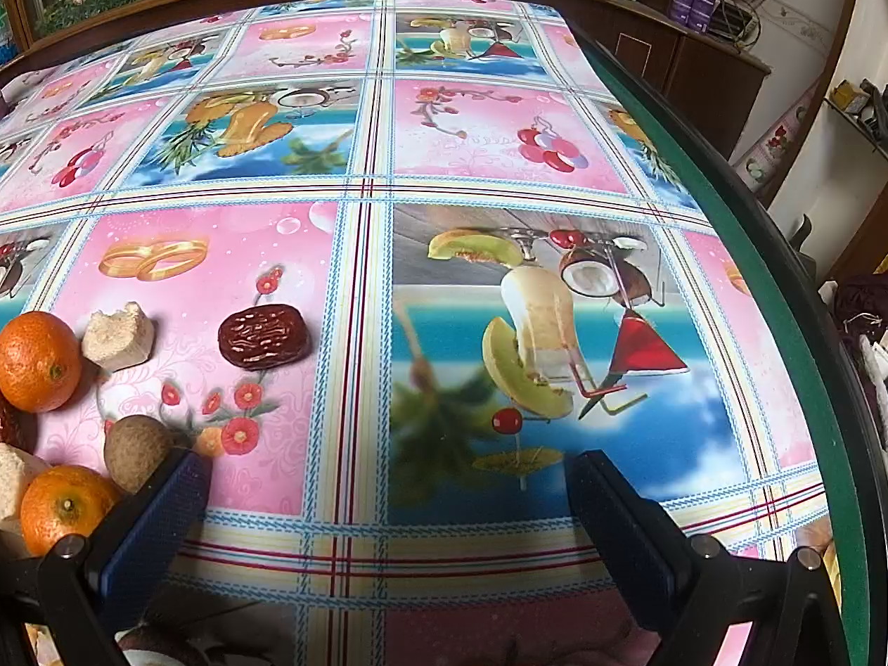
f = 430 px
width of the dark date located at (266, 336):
1.9 cm
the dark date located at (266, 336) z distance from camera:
12.1 cm
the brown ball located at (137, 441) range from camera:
9.5 cm
